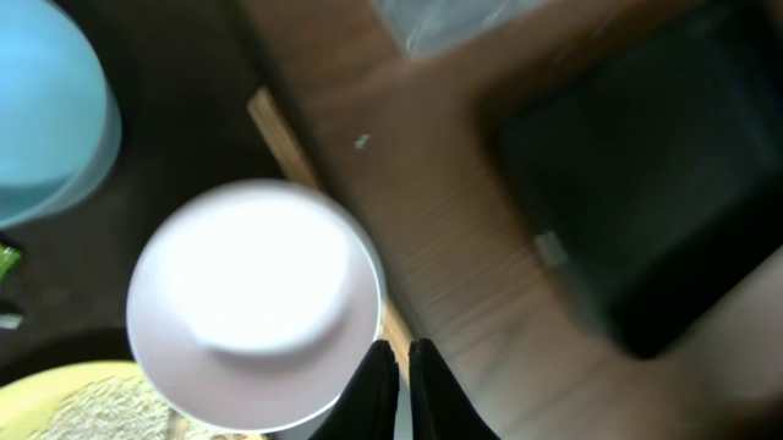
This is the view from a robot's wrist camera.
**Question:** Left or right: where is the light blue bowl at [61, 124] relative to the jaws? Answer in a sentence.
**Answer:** In this image, the light blue bowl at [61, 124] sits on the gripper's left.

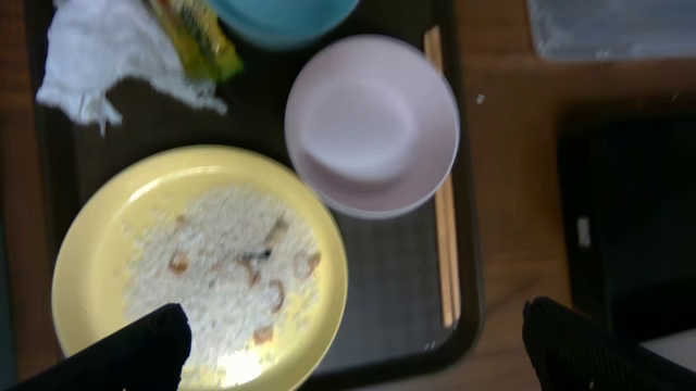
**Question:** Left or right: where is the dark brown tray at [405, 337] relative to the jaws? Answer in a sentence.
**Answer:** In this image, the dark brown tray at [405, 337] sits on the gripper's right.

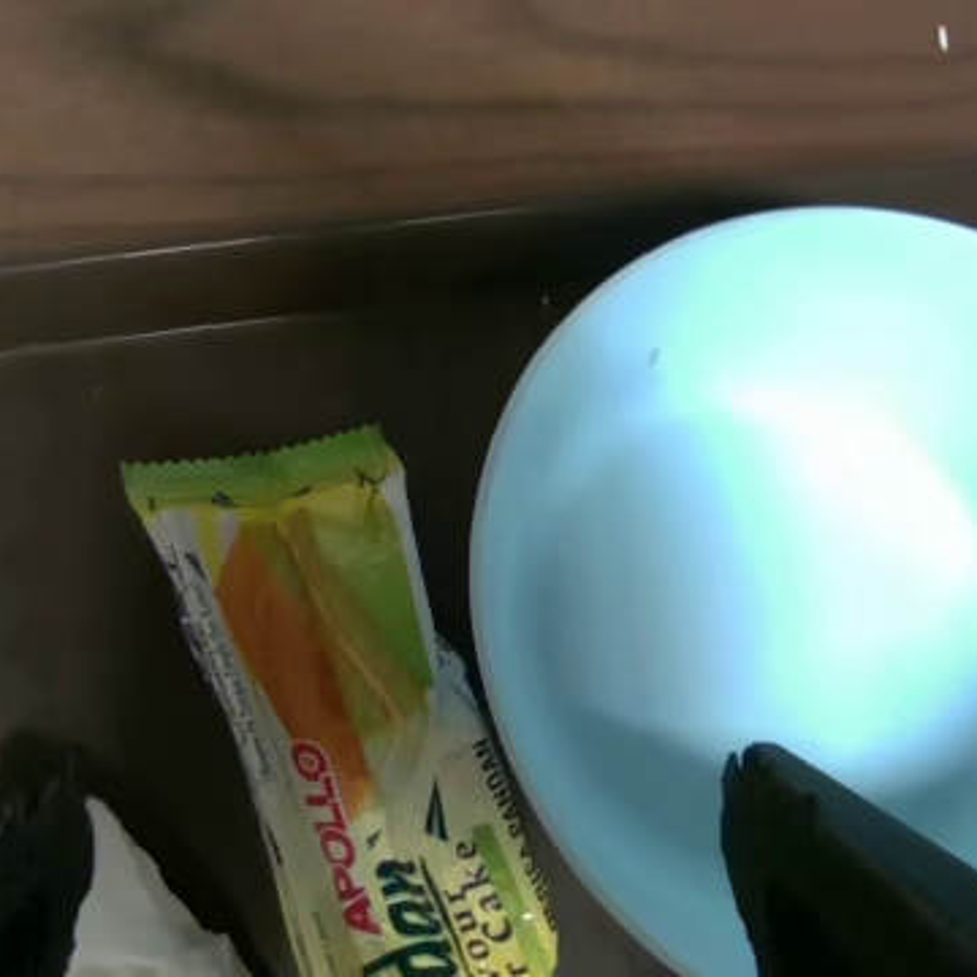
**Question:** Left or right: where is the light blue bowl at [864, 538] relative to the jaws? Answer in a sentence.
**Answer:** In this image, the light blue bowl at [864, 538] sits on the gripper's right.

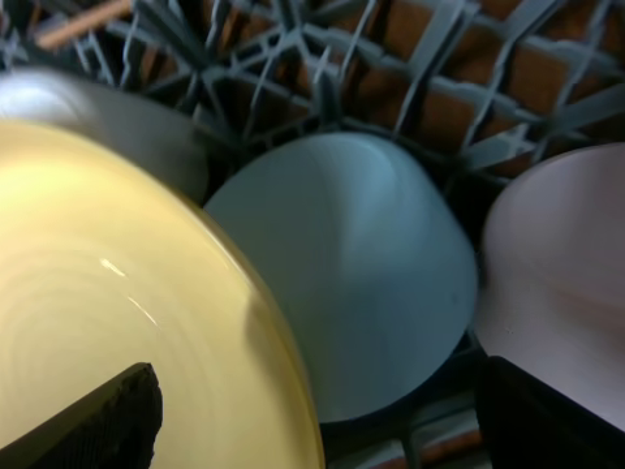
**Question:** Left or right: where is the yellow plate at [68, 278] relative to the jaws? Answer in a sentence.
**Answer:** In this image, the yellow plate at [68, 278] sits on the gripper's left.

